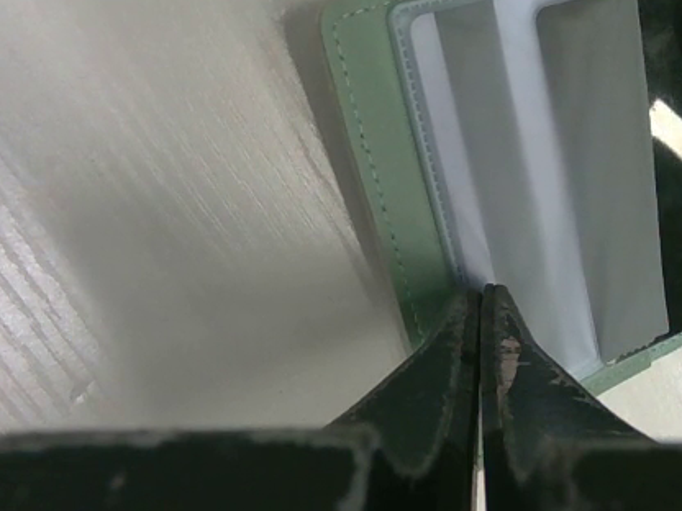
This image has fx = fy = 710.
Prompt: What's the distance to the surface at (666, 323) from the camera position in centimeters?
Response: ~16.0 cm

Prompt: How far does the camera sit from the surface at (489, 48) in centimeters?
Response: ~13.5 cm

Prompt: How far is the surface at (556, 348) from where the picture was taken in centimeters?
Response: ~15.7 cm

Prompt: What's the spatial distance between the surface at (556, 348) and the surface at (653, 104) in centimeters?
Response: ~5.9 cm

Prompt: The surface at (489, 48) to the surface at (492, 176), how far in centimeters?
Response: ~2.6 cm

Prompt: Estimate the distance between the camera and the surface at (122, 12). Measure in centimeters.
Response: ~12.6 cm

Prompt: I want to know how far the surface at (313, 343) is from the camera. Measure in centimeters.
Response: ~14.6 cm

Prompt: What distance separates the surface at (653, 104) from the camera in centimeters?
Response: ~14.3 cm

